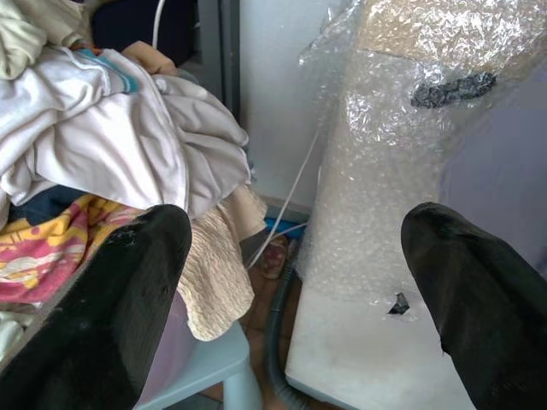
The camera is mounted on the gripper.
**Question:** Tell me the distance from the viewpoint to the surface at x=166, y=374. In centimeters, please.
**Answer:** 49.4 cm

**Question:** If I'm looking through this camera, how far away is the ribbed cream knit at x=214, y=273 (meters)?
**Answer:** 0.380 m

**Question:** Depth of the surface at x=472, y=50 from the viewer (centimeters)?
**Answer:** 24.2 cm

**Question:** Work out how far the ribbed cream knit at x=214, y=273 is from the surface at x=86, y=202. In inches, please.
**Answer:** 5.8 in

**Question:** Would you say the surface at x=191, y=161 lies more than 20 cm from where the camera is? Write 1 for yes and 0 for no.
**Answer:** 1

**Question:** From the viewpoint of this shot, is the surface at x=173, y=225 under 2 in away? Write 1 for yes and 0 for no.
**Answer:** 0

